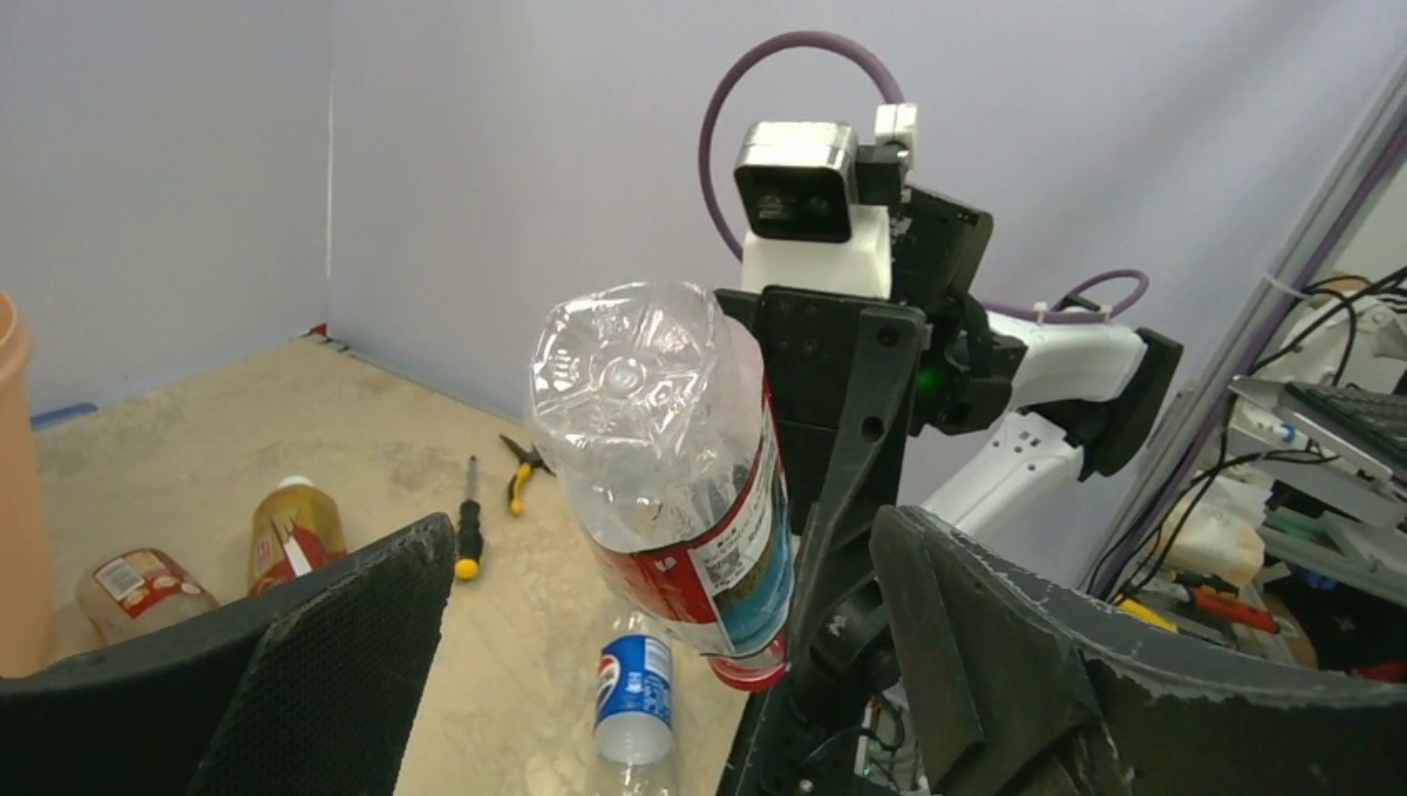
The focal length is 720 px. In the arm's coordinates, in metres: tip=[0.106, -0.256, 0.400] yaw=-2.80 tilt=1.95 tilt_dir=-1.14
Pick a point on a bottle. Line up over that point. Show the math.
Bottle: at (647, 390)
Spot straight below the gripper: (676, 521)
Offset right in the image ≈ -0.012 m
Offset up in the image ≈ 0.004 m
Image right, in the arm's axes = (cos(yaw), sin(yaw)) = (cos(-2.80), sin(-2.80)) = (-0.942, -0.335)
Image up, in the arm's axes = (-sin(yaw), cos(yaw)) = (0.335, -0.942)
Move = offset right × image right + offset up × image up = -0.012 × (-0.942, -0.335) + 0.004 × (0.335, -0.942) = (0.013, 0.000) m
New position = tip + move = (0.106, -0.256) + (0.013, 0.000) = (0.119, -0.256) m
Distance to move = √(0.013² + 0.000²) = 0.013 m
Lined up to begin with (within 0.02 m)? 0.013 < 0.02, so yes
